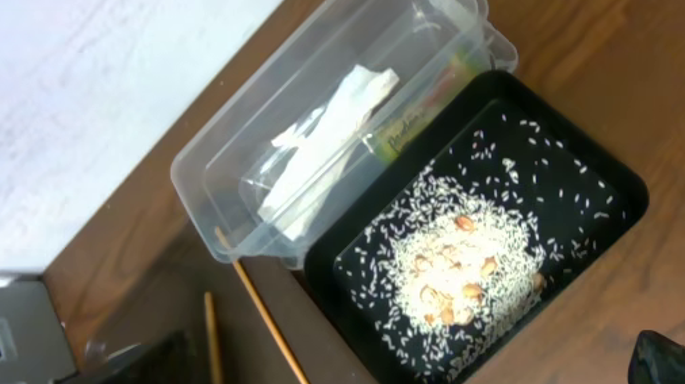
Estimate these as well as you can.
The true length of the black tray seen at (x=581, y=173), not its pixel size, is 28.7 centimeters.
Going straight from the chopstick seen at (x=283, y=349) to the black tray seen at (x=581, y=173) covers 34.1 centimeters.
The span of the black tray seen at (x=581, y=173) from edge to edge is 19.0 centimeters.
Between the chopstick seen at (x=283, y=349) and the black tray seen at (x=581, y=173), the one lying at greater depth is the chopstick.
